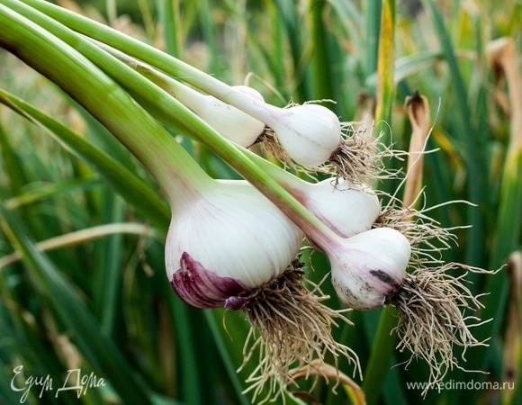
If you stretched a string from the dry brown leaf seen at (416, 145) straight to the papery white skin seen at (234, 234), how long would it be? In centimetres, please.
approximately 19.0 centimetres
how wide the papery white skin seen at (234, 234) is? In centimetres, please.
approximately 5.9 centimetres
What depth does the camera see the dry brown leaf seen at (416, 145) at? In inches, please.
approximately 23.0 inches
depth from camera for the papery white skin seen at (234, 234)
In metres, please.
approximately 0.432 metres
